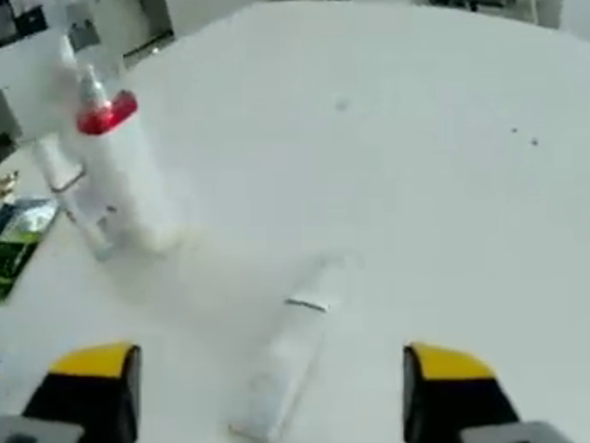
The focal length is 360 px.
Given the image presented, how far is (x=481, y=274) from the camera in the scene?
231 millimetres

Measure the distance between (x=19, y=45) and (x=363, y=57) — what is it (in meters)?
2.010

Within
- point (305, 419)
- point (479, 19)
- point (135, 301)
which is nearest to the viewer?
point (305, 419)

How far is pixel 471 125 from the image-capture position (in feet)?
1.167

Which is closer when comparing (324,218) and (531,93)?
(324,218)

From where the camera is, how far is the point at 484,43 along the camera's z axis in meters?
0.537

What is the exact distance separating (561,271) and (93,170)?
0.352m

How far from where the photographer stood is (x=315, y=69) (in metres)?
0.492

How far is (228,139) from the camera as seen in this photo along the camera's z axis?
383 millimetres

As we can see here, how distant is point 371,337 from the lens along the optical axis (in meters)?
0.212

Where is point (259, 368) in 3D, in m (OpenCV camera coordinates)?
(-0.020, 0.088, 0.201)

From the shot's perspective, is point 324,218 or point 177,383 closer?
point 177,383

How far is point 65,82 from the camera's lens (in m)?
0.187

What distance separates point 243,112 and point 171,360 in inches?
12.16

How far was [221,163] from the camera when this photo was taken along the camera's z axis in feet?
1.156

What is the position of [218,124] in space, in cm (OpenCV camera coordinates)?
(-9.1, -11.6, 40.8)

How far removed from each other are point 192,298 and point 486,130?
339 mm
